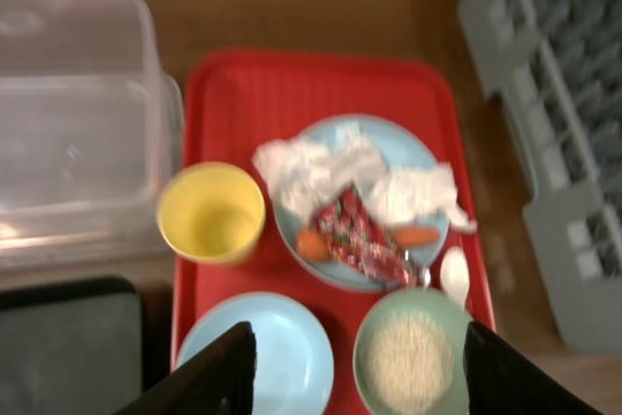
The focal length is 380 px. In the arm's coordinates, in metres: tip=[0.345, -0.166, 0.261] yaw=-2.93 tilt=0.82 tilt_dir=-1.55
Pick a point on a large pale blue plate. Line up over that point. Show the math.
Large pale blue plate: pixel (295, 374)
Spot straight below the gripper: (304, 341)
Gap right in the picture ≈ -0.006 m
Gap up in the picture ≈ -0.027 m
Picture right, in the arm's axes = (cos(yaw), sin(yaw)) = (cos(-2.93), sin(-2.93)) = (-0.978, -0.210)
Picture up, in the arm's axes = (-sin(yaw), cos(yaw)) = (0.210, -0.978)
Move = gap right · picture right + gap up · picture up = -0.006 · (-0.978, -0.210) + (-0.027) · (0.210, -0.978) = (0.000, 0.028) m
New position = tip + move = (0.345, -0.166) + (0.000, 0.028) = (0.345, -0.138) m
Distance to move = √(0.000² + 0.028²) = 0.028 m
Lined up before the move (within 0.02 m)? 0.028 ≥ 0.02, so no
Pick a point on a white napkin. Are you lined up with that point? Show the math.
White napkin: pixel (308, 171)
Spot straight below the gripper: (304, 341)
Gap right in the picture ≈ -0.007 m
Gap up in the picture ≈ 0.151 m
Picture right, in the arm's axes = (cos(yaw), sin(yaw)) = (cos(-2.93), sin(-2.93)) = (-0.978, -0.210)
Picture up, in the arm's axes = (-sin(yaw), cos(yaw)) = (0.210, -0.978)
Move = gap right · picture right + gap up · picture up = -0.007 · (-0.978, -0.210) + 0.151 · (0.210, -0.978) = (0.039, -0.146) m
New position = tip + move = (0.345, -0.166) + (0.039, -0.146) = (0.384, -0.312) m
Distance to move = √(0.039² + (-0.146)²) = 0.151 m
Lined up (within 0.02 m)? 0.151 ≥ 0.02, so no
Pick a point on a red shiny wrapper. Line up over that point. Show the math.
Red shiny wrapper: pixel (358, 240)
Spot straight below the gripper: (304, 341)
Gap right in the picture ≈ 0.043 m
Gap up in the picture ≈ 0.089 m
Picture right, in the arm's axes = (cos(yaw), sin(yaw)) = (cos(-2.93), sin(-2.93)) = (-0.978, -0.210)
Picture up, in the arm's axes = (-sin(yaw), cos(yaw)) = (0.210, -0.978)
Move = gap right · picture right + gap up · picture up = 0.043 · (-0.978, -0.210) + 0.089 · (0.210, -0.978) = (-0.023, -0.096) m
New position = tip + move = (0.345, -0.166) + (-0.023, -0.096) = (0.322, -0.262) m
Distance to move = √((-0.023)² + (-0.096)²) = 0.099 m
Lined up before the move (within 0.02 m)? 0.099 ≥ 0.02, so no
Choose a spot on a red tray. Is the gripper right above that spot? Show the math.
Red tray: pixel (262, 92)
Spot straight below the gripper: (304, 341)
Gap right in the picture ≈ -0.062 m
Gap up in the picture ≈ 0.260 m
Picture right, in the arm's axes = (cos(yaw), sin(yaw)) = (cos(-2.93), sin(-2.93)) = (-0.978, -0.210)
Picture up, in the arm's axes = (-sin(yaw), cos(yaw)) = (0.210, -0.978)
Move = gap right · picture right + gap up · picture up = -0.062 · (-0.978, -0.210) + 0.260 · (0.210, -0.978) = (0.115, -0.241) m
New position = tip + move = (0.345, -0.166) + (0.115, -0.241) = (0.460, -0.407) m
Distance to move = √(0.115² + (-0.241)²) = 0.267 m
Lined up (within 0.02 m)? 0.267 ≥ 0.02, so no
